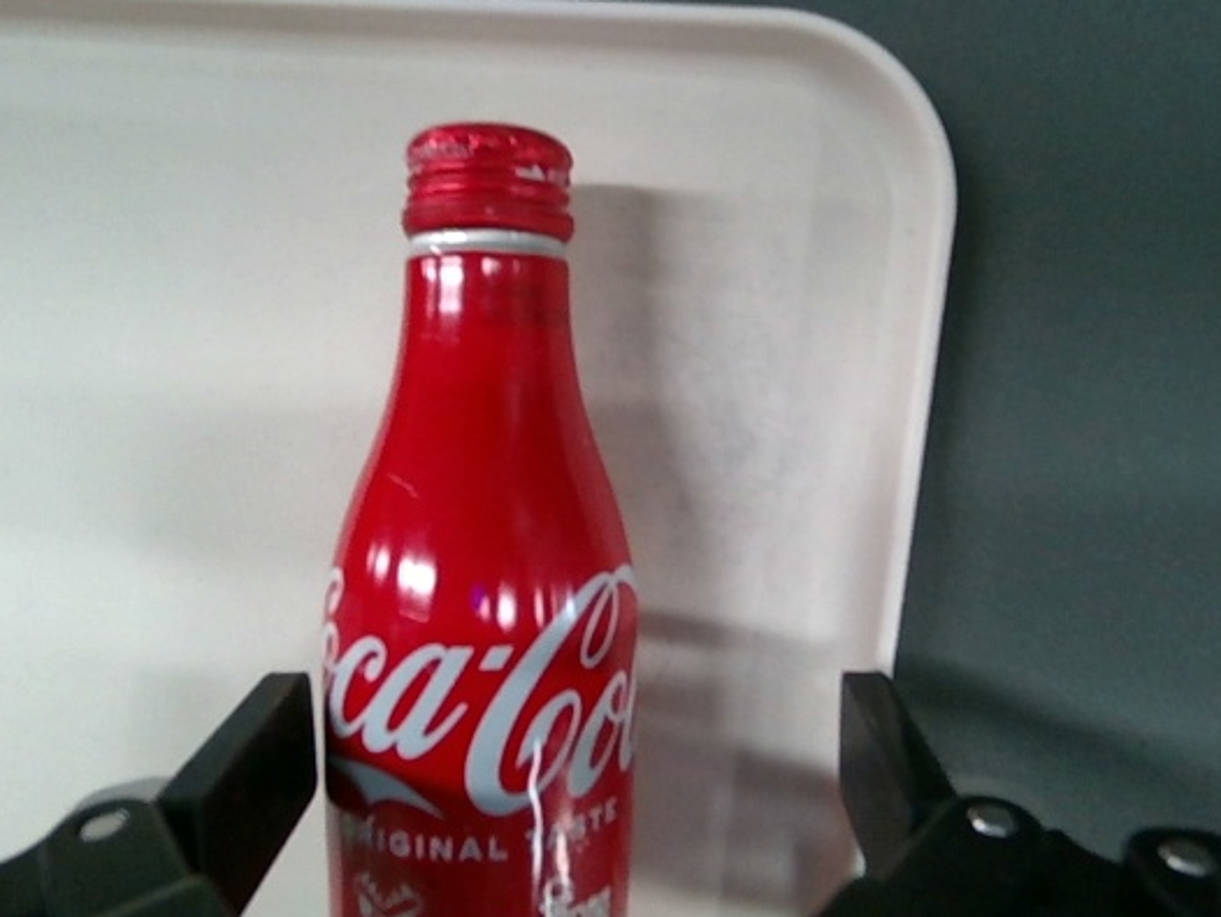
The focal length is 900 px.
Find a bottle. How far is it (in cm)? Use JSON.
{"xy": [481, 607], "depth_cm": 13.0}
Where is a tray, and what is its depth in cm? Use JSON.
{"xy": [172, 486], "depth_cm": 20.3}
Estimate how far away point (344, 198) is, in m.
0.20
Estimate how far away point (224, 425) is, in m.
0.20
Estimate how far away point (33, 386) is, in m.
0.21
